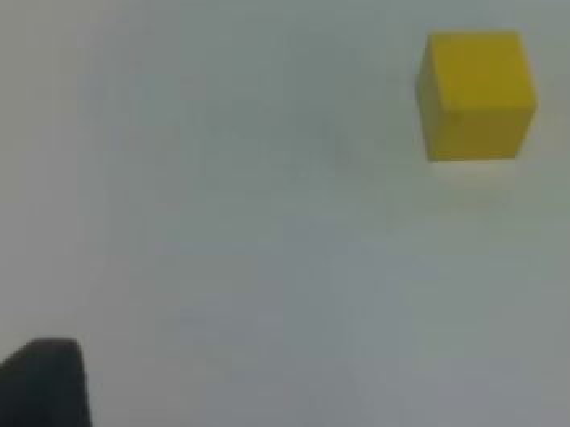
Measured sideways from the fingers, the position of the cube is 2.9 centimetres to the right.
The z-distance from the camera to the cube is 37.0 centimetres.
